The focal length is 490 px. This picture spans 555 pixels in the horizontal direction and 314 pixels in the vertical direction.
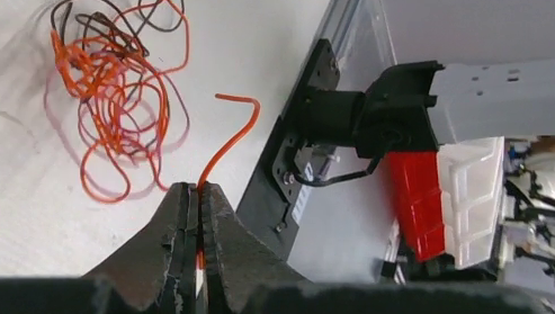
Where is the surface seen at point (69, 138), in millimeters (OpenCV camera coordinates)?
(-123, -10, 273)

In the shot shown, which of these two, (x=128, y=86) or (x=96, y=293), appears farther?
(x=128, y=86)

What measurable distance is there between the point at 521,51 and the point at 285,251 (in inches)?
19.92

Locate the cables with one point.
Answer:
(109, 90)

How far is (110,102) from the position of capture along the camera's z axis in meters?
0.296

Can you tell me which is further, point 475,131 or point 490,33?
point 490,33

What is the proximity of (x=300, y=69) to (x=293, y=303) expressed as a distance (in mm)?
528

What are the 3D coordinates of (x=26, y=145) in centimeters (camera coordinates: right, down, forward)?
(-13.6, -0.6, 24.9)

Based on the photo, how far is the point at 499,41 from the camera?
2.581 ft

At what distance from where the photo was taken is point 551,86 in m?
0.426

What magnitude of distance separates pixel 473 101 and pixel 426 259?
0.720 m

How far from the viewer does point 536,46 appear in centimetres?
77.7

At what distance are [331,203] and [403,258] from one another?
43.9 centimetres

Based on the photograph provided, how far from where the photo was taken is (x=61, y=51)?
0.855ft

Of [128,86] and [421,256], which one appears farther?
[421,256]

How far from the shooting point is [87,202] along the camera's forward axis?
292 millimetres

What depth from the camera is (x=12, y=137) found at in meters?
0.241

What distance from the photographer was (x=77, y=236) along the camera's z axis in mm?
288
